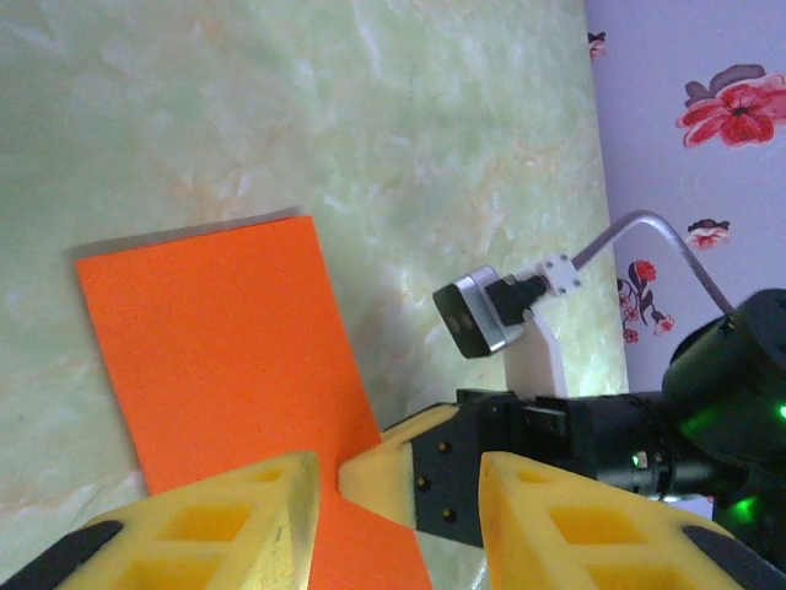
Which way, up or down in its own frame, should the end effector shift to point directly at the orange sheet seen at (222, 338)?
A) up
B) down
B
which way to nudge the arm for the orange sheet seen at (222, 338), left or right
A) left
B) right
A
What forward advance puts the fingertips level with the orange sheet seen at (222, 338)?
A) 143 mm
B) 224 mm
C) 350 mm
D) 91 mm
D
